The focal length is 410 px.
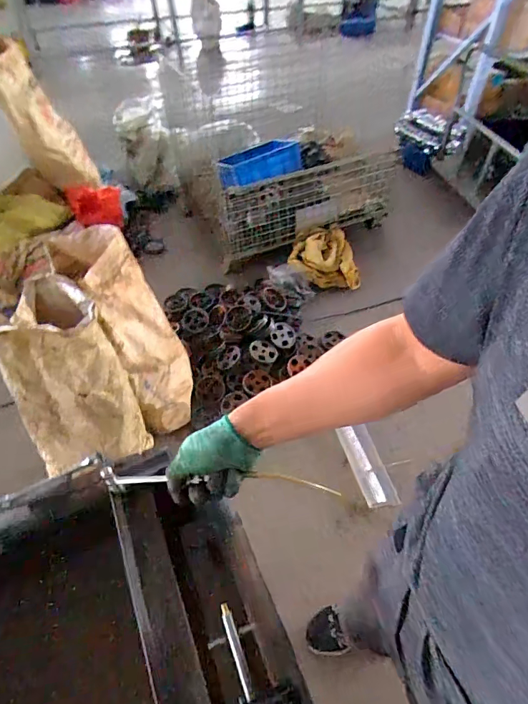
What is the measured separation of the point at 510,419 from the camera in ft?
0.832

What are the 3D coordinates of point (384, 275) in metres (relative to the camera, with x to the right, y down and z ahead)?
(0.607, -0.384, 2.073)

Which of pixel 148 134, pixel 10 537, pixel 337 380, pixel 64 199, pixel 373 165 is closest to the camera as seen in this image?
pixel 337 380

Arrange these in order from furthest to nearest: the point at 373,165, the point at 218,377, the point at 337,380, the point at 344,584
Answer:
the point at 373,165 → the point at 218,377 → the point at 344,584 → the point at 337,380

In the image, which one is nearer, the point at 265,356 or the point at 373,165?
the point at 265,356

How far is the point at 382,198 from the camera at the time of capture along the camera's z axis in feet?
7.075

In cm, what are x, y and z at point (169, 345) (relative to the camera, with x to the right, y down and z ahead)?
(-32.8, -2.1, 143.6)

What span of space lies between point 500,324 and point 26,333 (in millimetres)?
964

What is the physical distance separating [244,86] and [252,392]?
6.235ft

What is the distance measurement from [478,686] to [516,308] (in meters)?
0.288

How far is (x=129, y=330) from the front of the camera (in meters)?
1.260

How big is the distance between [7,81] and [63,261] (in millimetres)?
885

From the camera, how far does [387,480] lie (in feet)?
4.289

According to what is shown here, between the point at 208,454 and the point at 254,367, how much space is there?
45.68 inches

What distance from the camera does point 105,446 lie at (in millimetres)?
1186

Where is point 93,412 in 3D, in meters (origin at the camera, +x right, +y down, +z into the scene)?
(-0.466, 0.165, 1.123)

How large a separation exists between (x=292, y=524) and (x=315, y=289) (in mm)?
1031

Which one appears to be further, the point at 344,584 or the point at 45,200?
the point at 45,200

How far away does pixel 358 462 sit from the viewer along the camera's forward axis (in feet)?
4.293

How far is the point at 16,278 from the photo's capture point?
5.767 feet

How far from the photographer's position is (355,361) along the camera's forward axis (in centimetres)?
47.4

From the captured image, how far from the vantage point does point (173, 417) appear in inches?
58.66

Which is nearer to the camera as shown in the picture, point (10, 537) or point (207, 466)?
point (207, 466)
